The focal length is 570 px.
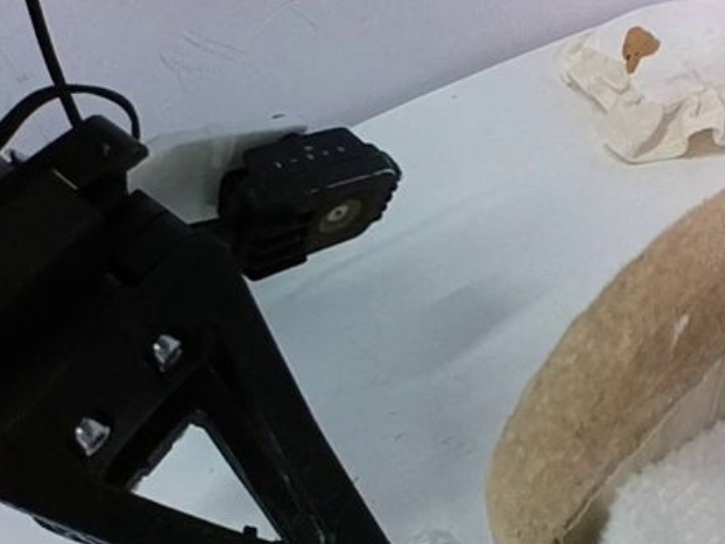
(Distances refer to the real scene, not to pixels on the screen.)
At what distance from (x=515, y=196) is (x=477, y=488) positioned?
18.1 centimetres

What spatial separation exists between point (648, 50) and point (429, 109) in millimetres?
187

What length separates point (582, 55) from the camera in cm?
38.0

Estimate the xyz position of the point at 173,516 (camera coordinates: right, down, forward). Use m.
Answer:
(-0.032, 0.042, 0.087)

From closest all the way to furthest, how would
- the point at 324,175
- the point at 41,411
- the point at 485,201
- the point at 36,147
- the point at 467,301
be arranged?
the point at 41,411 → the point at 324,175 → the point at 467,301 → the point at 485,201 → the point at 36,147

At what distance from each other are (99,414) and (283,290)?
0.229 metres

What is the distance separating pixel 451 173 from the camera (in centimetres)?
35.5

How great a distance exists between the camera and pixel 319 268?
32.1 cm

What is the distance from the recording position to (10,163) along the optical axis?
0.123 meters

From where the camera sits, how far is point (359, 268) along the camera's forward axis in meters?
0.309

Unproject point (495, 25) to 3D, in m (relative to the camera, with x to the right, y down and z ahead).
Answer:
(0.124, -0.227, 0.478)

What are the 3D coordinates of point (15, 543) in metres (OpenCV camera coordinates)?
(-0.173, 0.135, 0.223)

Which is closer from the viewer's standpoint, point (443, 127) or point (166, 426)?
point (166, 426)

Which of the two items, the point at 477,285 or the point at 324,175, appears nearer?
the point at 324,175

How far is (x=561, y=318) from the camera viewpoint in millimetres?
234

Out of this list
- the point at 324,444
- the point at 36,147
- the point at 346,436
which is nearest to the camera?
the point at 324,444

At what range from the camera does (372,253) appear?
315mm

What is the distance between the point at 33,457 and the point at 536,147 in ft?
1.102

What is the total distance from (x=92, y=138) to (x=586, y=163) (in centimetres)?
29.0

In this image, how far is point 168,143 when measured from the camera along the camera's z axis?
14.1cm

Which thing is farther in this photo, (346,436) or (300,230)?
(346,436)

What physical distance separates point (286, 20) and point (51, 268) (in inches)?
15.29

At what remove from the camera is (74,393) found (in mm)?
85
